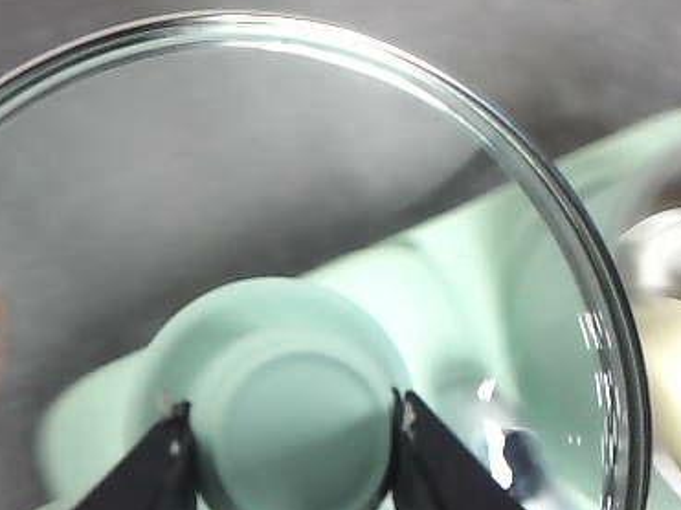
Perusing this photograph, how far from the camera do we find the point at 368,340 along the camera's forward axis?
12.2cm

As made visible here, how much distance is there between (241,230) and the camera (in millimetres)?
390

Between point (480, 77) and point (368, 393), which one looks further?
point (480, 77)

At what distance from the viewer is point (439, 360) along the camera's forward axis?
31.8 cm

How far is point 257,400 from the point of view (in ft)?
0.364

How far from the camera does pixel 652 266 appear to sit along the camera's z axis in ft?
1.047

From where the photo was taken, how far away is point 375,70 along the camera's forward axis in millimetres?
167

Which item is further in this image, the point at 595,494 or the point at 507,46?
the point at 507,46

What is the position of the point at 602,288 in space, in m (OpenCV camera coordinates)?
(0.053, 0.007, 0.172)

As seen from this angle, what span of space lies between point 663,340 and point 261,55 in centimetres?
19.9

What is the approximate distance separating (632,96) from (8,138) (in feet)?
1.242

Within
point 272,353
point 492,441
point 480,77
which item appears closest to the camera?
point 272,353

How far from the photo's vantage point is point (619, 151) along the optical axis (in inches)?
15.30

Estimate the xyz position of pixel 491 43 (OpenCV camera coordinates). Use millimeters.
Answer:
(79, -112, 443)

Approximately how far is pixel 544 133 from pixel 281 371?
1.172 feet

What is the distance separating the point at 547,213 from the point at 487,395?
0.497 ft

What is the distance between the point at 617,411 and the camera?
17.0 centimetres
